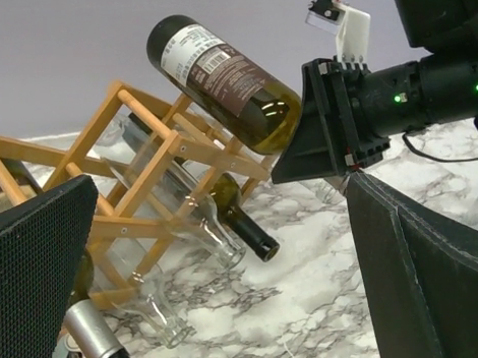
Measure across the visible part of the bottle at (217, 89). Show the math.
Real size ≈ 6.9 cm
Edges: (203, 108), (243, 55)
Size in the image = √((243 - 203)² + (108 - 55)²) = 66 px
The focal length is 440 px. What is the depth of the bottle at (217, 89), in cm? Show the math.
Depth = focal length · real size / size in the image = 440 · 6.9 / 66 = 46.0 cm
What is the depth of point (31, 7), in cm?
61.1
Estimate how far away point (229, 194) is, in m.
0.578
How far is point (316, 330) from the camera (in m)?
0.549
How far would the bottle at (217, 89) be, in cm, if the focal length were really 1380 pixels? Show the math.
Depth = focal length · real size / size in the image = 1380 · 6.9 / 66 = 144.3 cm
